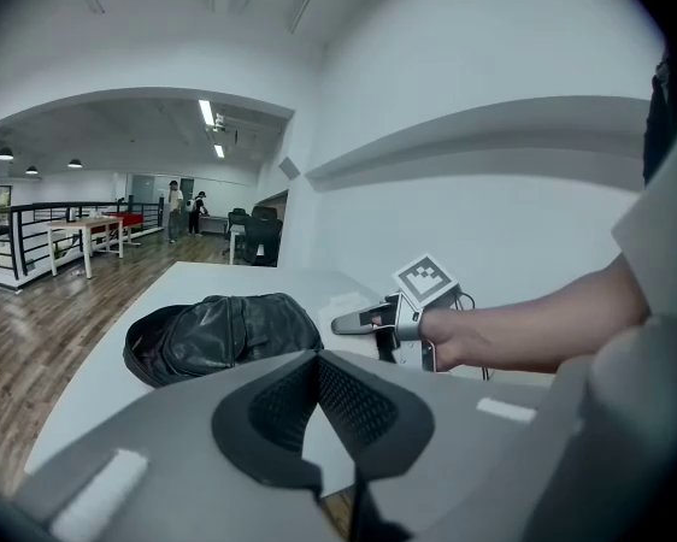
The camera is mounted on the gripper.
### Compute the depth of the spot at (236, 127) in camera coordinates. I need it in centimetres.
272.4 cm.

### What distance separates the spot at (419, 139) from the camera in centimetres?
64.5 cm.

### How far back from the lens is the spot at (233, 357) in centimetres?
24.3 cm.

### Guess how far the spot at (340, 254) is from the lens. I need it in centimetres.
128.6 cm.

